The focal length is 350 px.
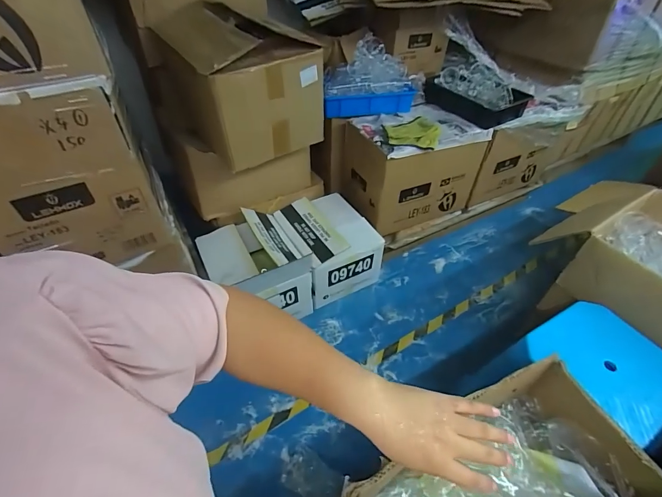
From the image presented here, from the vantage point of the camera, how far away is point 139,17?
3.828 feet

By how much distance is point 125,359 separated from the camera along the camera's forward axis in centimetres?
24.6

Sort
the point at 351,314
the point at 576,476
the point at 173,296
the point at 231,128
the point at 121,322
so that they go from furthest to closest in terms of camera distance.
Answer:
the point at 351,314 > the point at 231,128 > the point at 576,476 > the point at 173,296 > the point at 121,322

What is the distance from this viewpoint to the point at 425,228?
65.53 inches

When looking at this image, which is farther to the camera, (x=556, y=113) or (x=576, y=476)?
(x=556, y=113)

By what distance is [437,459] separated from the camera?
1.082 ft

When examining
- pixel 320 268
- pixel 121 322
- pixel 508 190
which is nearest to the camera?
pixel 121 322

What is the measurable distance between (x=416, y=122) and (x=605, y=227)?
2.651 ft

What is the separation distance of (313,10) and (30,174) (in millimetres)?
1181

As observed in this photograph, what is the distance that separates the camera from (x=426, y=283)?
5.183 feet

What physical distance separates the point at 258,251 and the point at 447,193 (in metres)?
0.897

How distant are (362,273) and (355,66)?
0.865m

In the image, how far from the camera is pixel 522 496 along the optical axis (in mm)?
569

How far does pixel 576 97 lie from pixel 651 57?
720 millimetres

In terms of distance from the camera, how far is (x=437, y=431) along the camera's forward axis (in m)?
0.335

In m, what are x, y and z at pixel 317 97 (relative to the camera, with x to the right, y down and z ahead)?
(-0.045, -0.494, 1.130)

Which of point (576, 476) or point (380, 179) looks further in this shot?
point (380, 179)

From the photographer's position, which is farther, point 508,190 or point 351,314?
point 508,190

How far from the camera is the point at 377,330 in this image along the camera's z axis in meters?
1.379

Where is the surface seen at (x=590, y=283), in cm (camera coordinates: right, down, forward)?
(69.0, 9.3, 91.9)

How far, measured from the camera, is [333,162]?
159.1cm

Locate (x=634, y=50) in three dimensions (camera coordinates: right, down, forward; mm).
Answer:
(1600, -1043, 1826)

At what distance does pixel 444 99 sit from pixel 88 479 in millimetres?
1734
